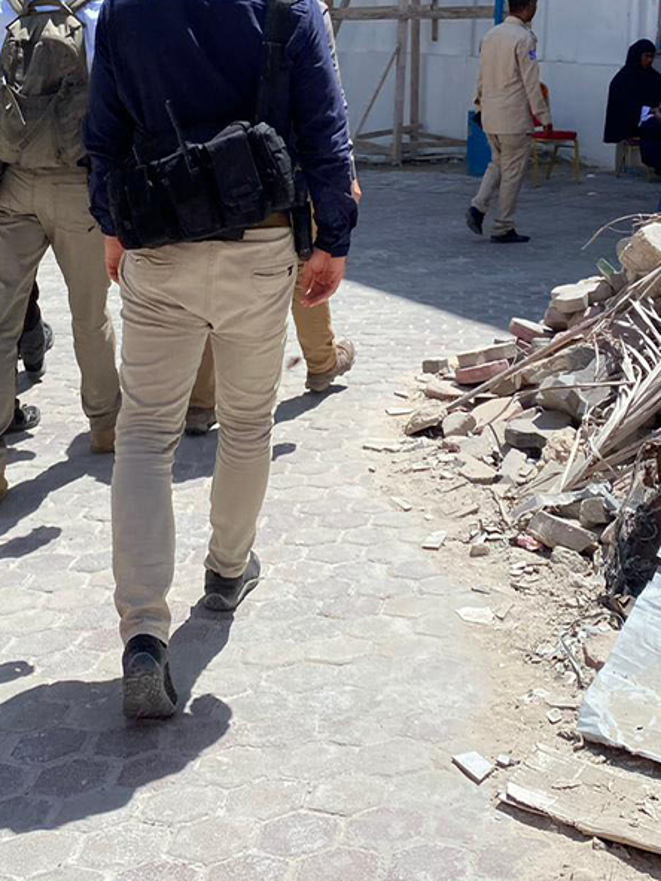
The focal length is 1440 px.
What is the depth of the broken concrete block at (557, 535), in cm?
471.1
